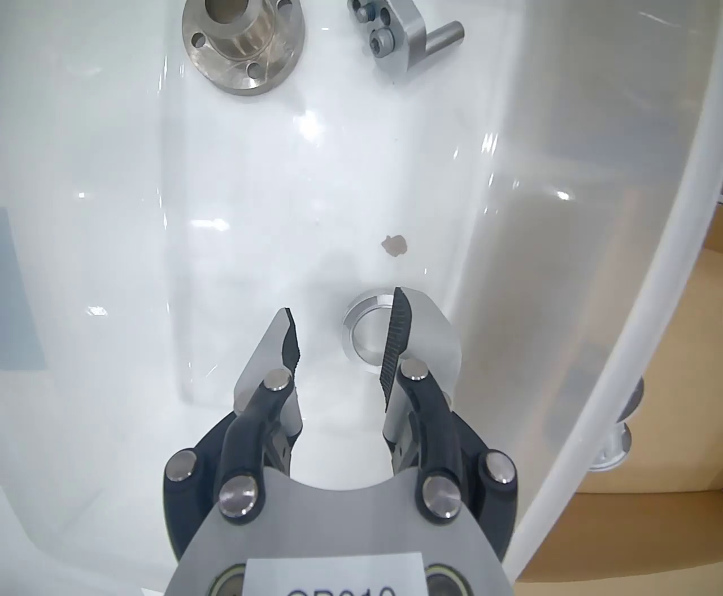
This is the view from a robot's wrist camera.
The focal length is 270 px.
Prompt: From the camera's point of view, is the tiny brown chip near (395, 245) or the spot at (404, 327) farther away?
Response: the tiny brown chip near (395, 245)

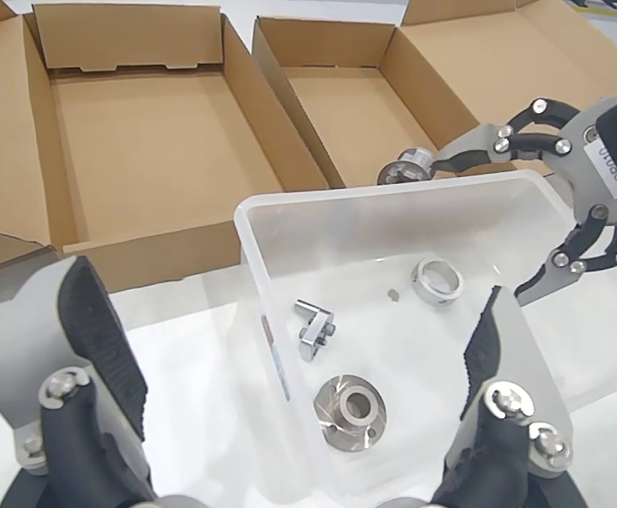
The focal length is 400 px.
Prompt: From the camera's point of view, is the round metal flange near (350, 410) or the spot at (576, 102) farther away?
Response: the spot at (576, 102)

